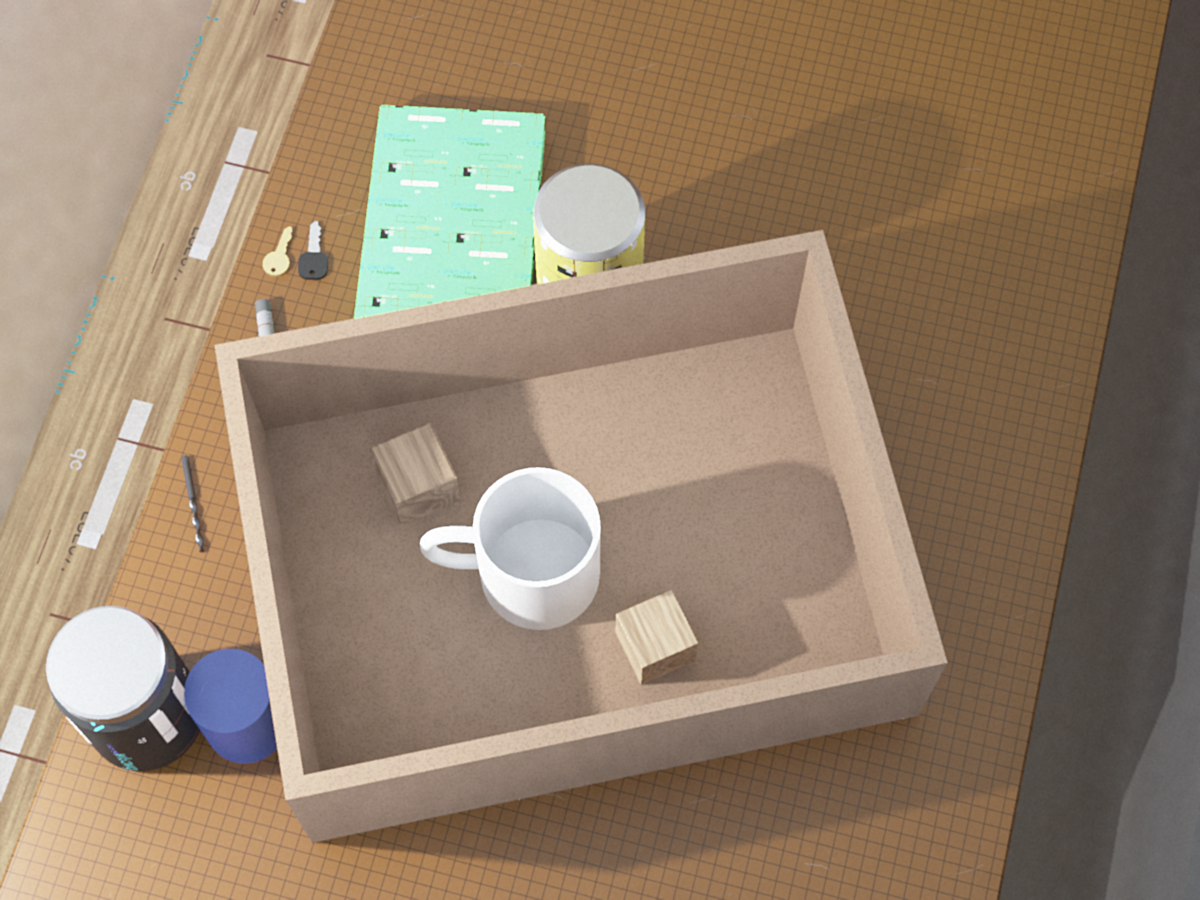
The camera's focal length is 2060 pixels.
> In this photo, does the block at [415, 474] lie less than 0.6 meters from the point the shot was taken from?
no
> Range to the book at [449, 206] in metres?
1.47
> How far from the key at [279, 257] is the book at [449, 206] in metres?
0.13
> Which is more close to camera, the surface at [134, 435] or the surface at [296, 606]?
surface at [296, 606]
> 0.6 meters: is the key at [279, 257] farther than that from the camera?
yes
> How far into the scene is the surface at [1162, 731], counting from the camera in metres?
1.28
